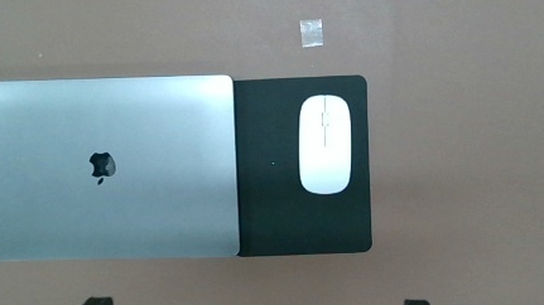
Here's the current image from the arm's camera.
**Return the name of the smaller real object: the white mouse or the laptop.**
The white mouse.

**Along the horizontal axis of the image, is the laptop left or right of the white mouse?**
Left.

